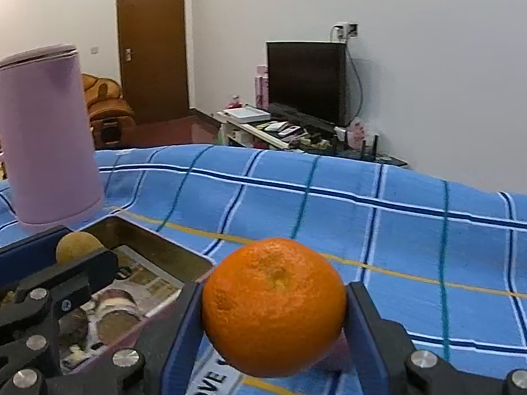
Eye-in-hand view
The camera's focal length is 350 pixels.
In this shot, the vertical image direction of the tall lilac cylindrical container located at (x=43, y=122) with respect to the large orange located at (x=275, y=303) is up.
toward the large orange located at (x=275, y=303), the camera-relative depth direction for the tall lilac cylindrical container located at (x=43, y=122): closer
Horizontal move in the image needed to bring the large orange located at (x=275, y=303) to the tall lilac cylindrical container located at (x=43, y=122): left.
